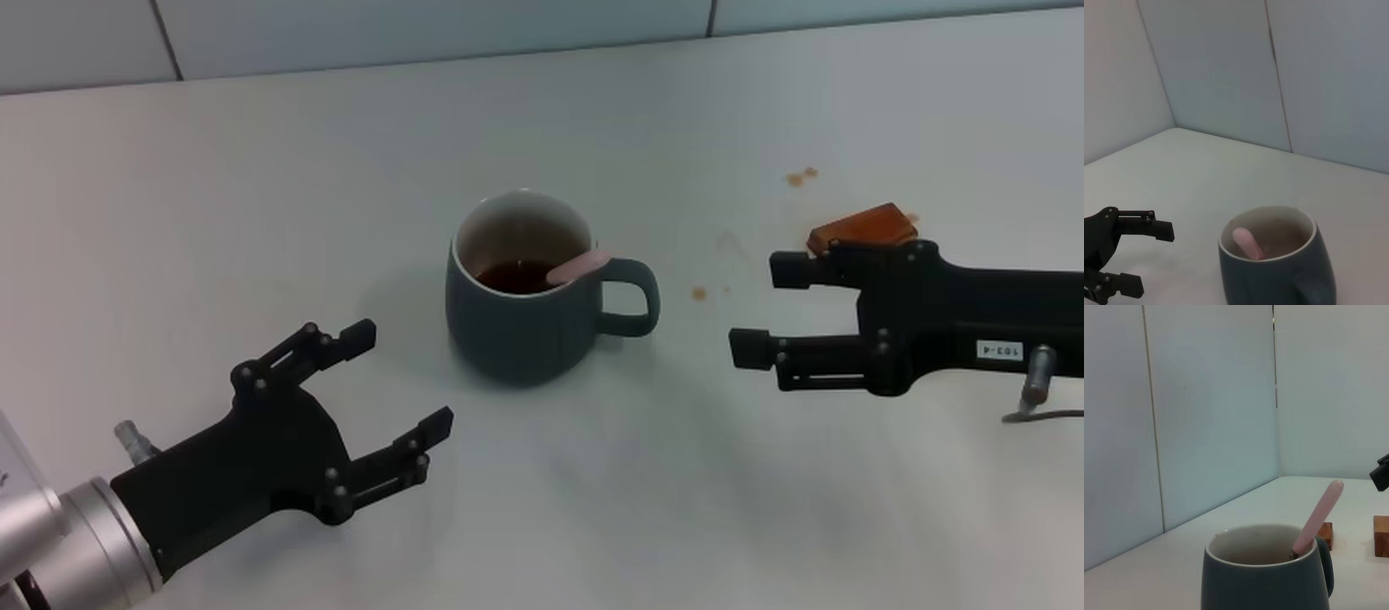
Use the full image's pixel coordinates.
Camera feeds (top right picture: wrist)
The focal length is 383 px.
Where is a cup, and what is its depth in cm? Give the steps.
Location: (1278, 264)
Edge pixels: (1219, 255), (1328, 255)
Apparent size = 1328 - 1219 = 109 px
Physical size ~ 8.5 cm
Distance = focal length * physical size / apparent size = 383 * 8.5 / 109 = 29.9 cm
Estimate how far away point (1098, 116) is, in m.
0.842
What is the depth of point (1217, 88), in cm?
73.3
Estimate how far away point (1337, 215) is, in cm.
45.6
